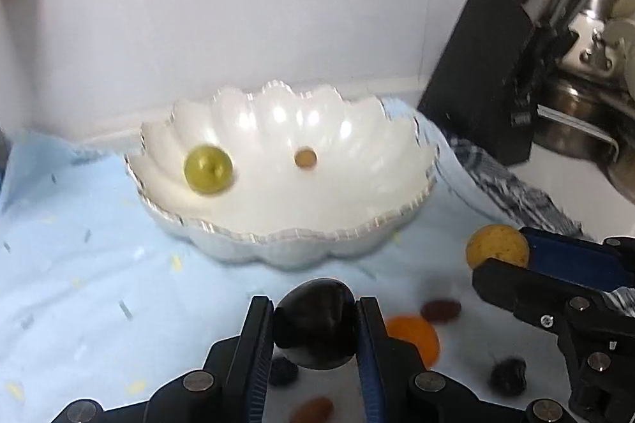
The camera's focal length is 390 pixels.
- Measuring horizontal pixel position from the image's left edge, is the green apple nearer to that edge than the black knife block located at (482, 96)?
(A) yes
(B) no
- (A)
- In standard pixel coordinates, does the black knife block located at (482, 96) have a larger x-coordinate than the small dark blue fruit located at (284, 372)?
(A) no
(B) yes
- (B)
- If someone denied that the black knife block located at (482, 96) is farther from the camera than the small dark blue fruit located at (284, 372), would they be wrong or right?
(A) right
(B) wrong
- (B)
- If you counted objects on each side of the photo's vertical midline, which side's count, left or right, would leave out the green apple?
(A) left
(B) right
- (B)
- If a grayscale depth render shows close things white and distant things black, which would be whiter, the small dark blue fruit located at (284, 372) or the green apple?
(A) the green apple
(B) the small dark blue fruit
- (B)
